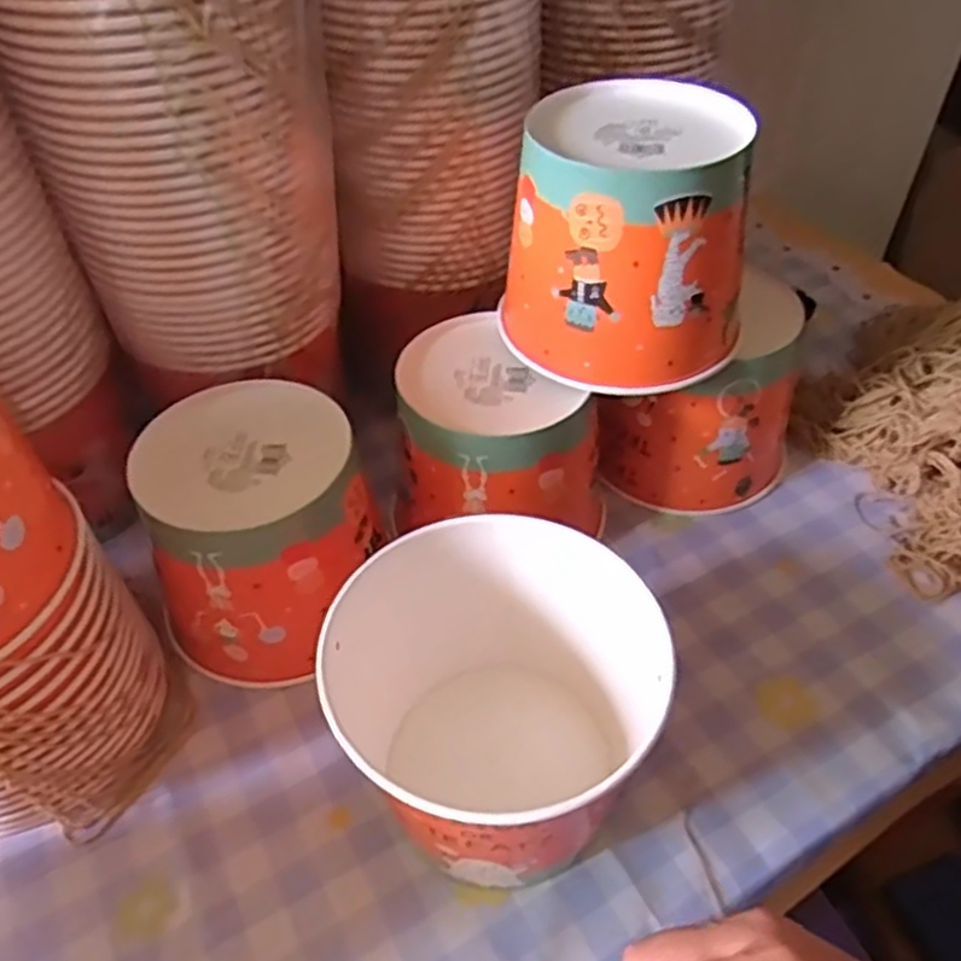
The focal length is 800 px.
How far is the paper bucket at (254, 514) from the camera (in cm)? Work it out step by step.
Edges: (254, 379), (254, 686)
True size ≈ 19.8 cm
Size in the image = 686 - 379 = 307 px
Distance from the camera = focal length × true size / size in the image = 800 × 19.8 / 307 = 51.6 cm
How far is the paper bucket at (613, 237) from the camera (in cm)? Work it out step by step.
Edges: (628, 78), (628, 396)
True size ≈ 20.1 cm
Size in the image = 396 - 78 = 318 px
Distance from the camera = focal length × true size / size in the image = 800 × 20.1 / 318 = 50.6 cm
